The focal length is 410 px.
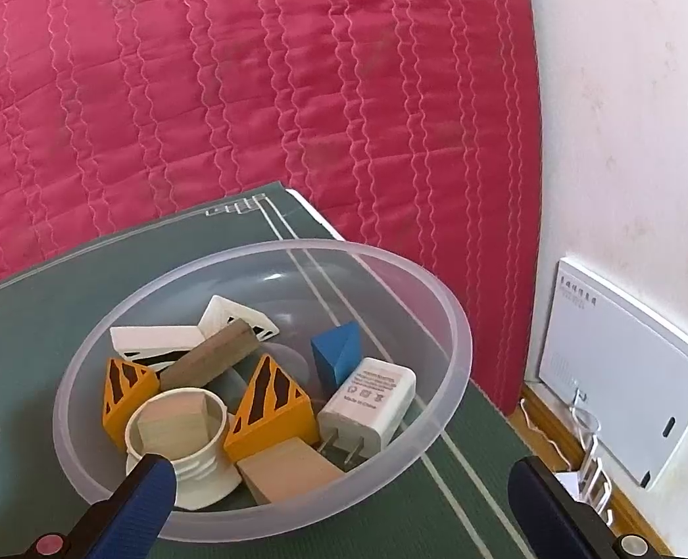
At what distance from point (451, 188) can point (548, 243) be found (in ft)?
0.939

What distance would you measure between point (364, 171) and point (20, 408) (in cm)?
54.6

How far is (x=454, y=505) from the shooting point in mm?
142

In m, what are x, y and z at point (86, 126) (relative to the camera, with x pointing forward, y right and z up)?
(0.461, -0.356, 0.231)

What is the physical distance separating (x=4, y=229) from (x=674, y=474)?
1222 mm

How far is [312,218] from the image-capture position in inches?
17.54

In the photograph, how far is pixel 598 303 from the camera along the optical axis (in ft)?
2.208

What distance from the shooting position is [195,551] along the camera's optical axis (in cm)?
13.2

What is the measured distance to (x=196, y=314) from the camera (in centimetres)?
27.6

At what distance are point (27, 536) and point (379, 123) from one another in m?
0.635

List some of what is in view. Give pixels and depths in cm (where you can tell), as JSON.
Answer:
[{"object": "clear plastic bowl", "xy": [409, 296]}, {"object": "brown bar", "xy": [214, 356], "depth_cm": 20.8}, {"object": "cream cup", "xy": [177, 435], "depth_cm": 15.2}, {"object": "white box", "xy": [625, 369], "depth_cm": 62.2}, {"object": "blue block", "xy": [337, 353], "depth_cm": 19.0}, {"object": "white charger", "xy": [368, 403], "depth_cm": 16.8}]

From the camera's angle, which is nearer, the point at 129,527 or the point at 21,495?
the point at 129,527

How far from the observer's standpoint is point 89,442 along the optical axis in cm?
15.9

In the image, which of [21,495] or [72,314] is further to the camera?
[72,314]

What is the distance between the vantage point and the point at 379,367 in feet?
0.617

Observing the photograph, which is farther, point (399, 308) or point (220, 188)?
point (220, 188)

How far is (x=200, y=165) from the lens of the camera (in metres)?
0.543

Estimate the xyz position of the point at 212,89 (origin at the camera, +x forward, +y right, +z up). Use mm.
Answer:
(505, -179, 272)
